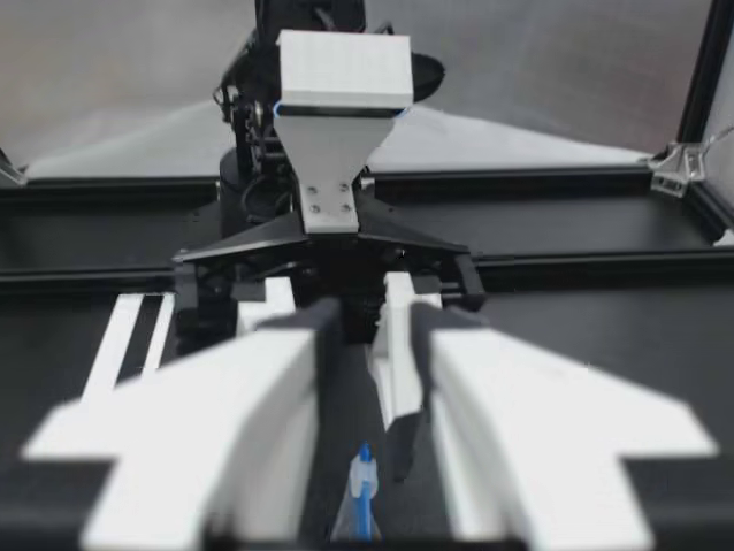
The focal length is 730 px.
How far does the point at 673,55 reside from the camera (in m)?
0.91

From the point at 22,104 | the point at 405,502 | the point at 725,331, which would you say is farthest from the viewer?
the point at 22,104

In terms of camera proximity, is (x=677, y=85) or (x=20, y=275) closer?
(x=20, y=275)

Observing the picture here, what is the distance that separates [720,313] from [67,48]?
0.75m

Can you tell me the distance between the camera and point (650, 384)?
56.4cm

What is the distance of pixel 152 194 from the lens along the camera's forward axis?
80.8 cm

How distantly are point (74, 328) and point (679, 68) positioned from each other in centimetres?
76.7

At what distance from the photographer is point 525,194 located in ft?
2.74

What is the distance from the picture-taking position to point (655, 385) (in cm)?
56.5

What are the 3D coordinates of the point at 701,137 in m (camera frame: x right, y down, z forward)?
(0.398, -0.165, 0.876)

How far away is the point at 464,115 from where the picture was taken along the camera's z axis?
3.468 feet

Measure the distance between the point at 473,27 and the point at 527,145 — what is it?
0.565 feet

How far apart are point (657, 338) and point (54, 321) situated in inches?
19.87

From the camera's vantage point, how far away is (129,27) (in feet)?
2.87

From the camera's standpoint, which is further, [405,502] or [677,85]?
[677,85]

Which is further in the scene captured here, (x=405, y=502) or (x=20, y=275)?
(x=20, y=275)

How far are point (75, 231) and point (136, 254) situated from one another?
0.08 meters

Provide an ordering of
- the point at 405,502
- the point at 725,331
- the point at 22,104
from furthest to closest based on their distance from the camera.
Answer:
the point at 22,104 → the point at 725,331 → the point at 405,502

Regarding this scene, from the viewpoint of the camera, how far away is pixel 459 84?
1030 millimetres

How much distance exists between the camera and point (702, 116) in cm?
85.9

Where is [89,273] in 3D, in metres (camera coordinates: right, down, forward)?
(-0.253, -0.002, 0.665)

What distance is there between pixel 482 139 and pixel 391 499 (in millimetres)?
643

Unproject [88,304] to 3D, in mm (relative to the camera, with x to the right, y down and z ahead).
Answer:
(-242, 25, 635)
